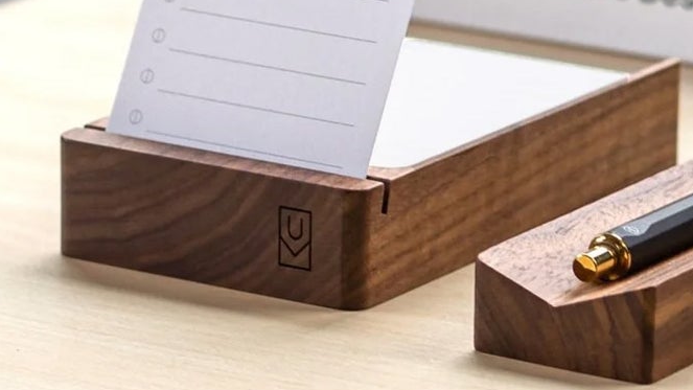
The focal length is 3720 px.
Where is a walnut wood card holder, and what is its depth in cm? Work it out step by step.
Position in the image: (355, 215)
Opposite edges: (61, 237), (672, 156)
Apparent span = √((672 − 61)² + (237 − 156)²) = 616 px
Real span ≈ 16.5 cm
Distance from the camera = focal length × real span / apparent span = 3720 × 16.5 / 616 = 99.6 cm
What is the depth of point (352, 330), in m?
0.964
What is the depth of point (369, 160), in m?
0.969
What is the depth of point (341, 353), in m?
0.948
